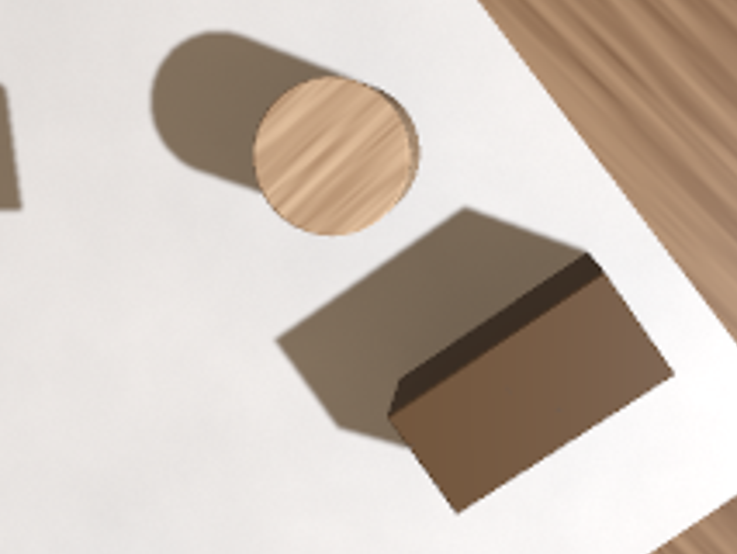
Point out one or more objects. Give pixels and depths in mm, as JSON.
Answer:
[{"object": "cylinder", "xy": [333, 154], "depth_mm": 220}, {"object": "block", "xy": [524, 382], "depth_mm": 222}]

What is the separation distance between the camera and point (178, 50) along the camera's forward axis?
0.843ft

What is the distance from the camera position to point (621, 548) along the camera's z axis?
26.2 centimetres

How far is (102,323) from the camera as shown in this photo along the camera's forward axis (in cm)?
26.7

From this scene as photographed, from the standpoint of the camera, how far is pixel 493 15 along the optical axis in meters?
0.250

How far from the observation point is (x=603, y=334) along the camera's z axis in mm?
220
